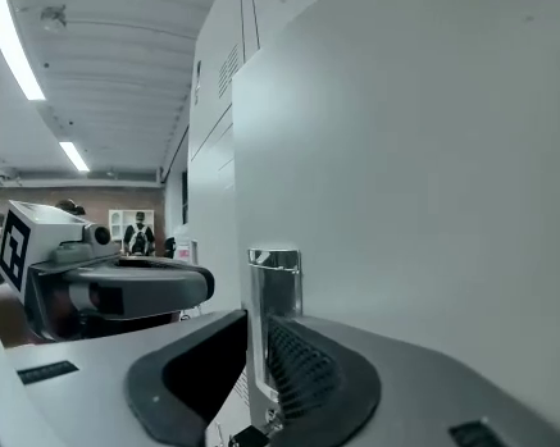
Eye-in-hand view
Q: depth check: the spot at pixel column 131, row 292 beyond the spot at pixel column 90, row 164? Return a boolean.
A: false
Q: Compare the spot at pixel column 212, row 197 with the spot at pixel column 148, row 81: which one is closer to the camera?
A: spot at pixel column 212, row 197
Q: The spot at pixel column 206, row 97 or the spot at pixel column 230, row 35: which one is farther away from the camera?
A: spot at pixel column 206, row 97
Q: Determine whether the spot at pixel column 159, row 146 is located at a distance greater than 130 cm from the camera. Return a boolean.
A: true
